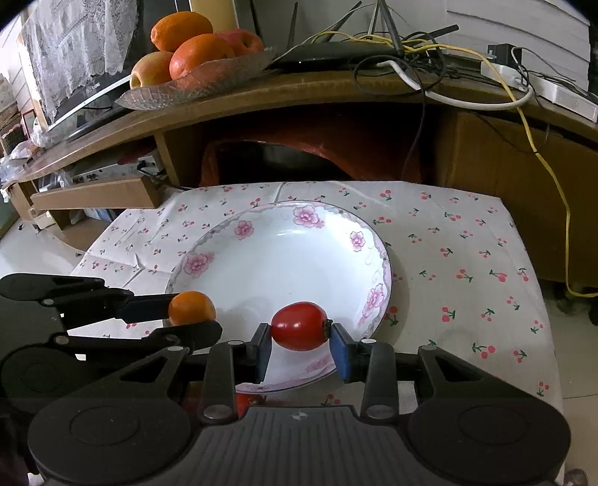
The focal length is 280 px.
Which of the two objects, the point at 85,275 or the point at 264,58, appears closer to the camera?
the point at 264,58

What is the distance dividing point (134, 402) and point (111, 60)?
72.2 centimetres

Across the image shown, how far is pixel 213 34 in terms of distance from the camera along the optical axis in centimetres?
23.8

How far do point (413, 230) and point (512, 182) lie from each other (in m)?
0.17

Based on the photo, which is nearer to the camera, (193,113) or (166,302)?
(166,302)

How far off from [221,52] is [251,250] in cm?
24.2

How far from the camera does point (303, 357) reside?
0.596 feet

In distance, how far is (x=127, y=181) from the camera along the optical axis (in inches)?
14.16

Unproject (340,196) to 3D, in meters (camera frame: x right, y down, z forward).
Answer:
(0.045, -0.077, 0.315)

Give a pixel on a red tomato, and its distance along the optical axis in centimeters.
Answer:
(299,326), 14.3 centimeters

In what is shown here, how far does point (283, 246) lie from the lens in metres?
0.26

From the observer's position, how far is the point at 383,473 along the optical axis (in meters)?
0.04

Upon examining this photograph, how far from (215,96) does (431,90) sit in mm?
250

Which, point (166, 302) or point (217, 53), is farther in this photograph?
point (217, 53)

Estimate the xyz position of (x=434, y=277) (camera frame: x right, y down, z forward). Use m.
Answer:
(0.115, 0.013, 0.219)

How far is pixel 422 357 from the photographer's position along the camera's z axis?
78mm

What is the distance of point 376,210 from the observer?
0.29 metres

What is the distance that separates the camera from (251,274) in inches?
9.81

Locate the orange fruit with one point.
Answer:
(191, 307)
